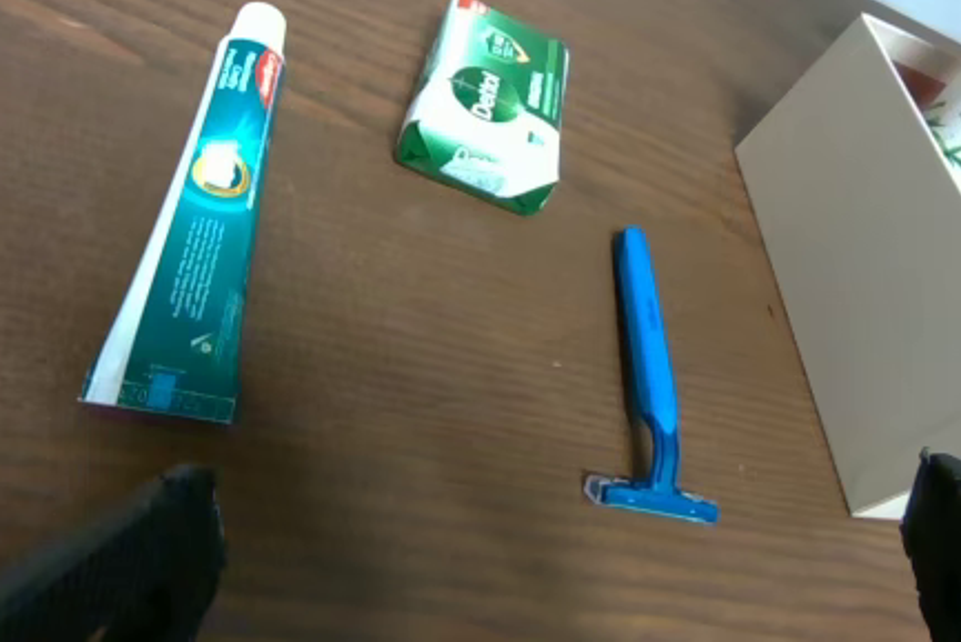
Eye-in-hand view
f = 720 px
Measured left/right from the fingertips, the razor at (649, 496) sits 30 millimetres to the right.
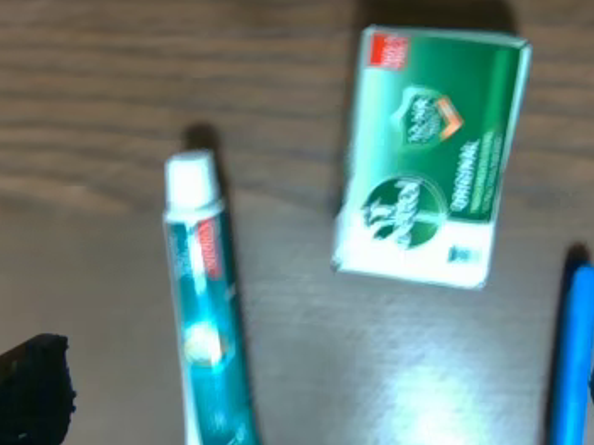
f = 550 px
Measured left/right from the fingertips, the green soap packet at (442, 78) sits 41 millimetres to the right.
